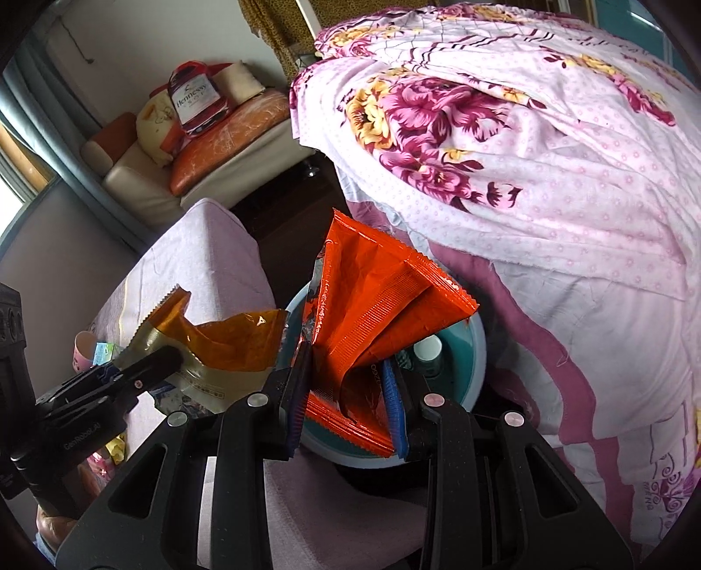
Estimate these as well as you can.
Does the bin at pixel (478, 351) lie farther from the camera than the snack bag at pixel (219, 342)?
Yes
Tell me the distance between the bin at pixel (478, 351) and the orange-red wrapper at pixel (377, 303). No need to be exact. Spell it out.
Seventeen centimetres
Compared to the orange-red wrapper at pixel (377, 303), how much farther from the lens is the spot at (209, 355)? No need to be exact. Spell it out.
Four centimetres
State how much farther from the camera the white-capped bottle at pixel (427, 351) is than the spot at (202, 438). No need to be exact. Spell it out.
Thirty-one centimetres
